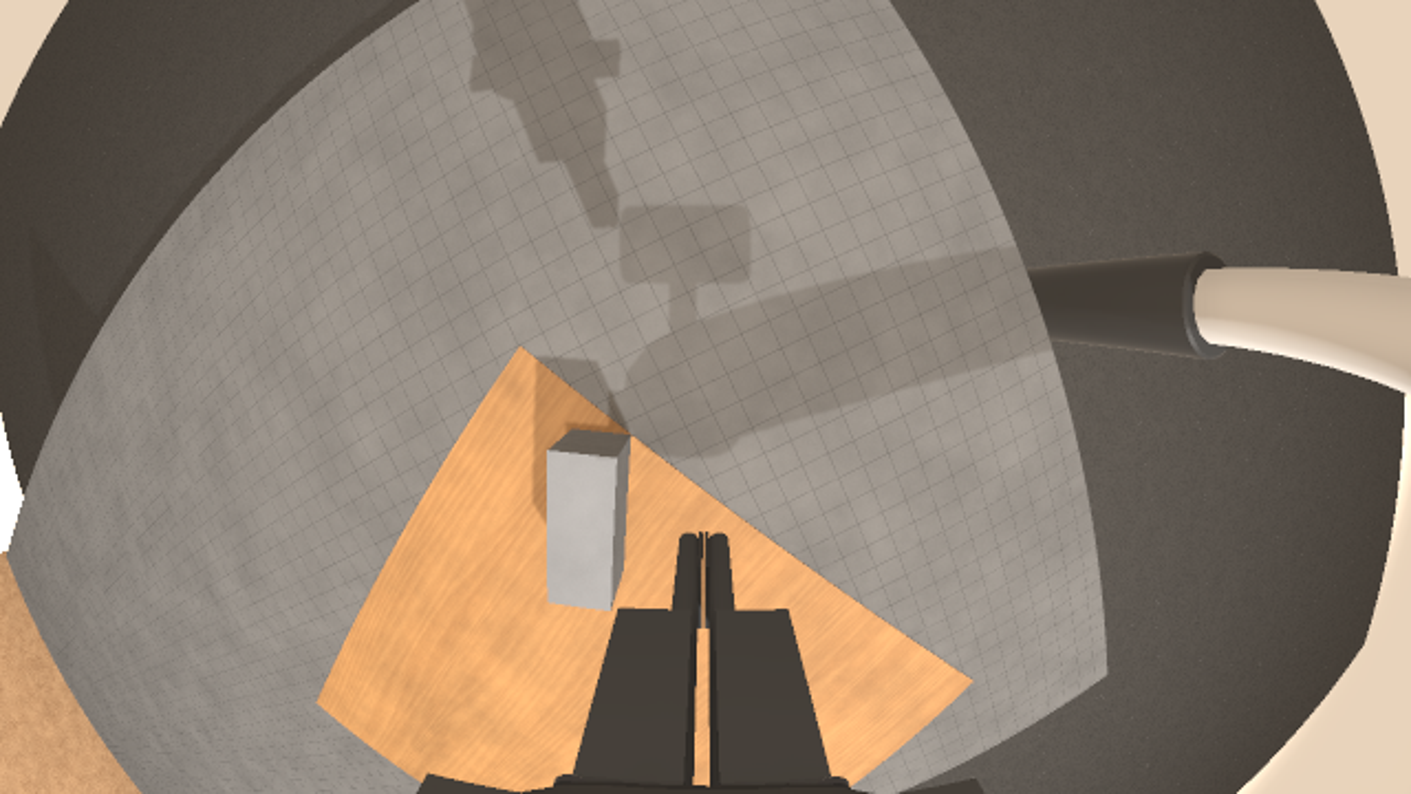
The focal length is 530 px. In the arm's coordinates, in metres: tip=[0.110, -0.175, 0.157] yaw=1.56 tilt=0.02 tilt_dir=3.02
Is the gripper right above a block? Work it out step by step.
Block: at (587, 517)
Going straight down, the gripper lands at: (704, 442)
Offset right in the image ≈ -0.063 m
Offset up in the image ≈ -0.029 m
Image right, in the arm's axes = (cos(yaw), sin(yaw)) = (cos(1.56), sin(1.56)) = (0.011, 1.000)
Image up, in the arm's axes = (-sin(yaw), cos(yaw)) = (-1.000, 0.011)
Move = offset right × image right + offset up × image up = -0.063 × (0.011, 1.000) + (-0.029) × (-1.000, 0.011) = (0.028, -0.063) m
Target = tip + move = (0.110, -0.175) + (0.028, -0.063) = (0.138, -0.238) m
Length of the move = √(0.028² + (-0.063)²) = 0.069 m
Lined up (within 0.02 m)? 0.069 ≥ 0.02, so no
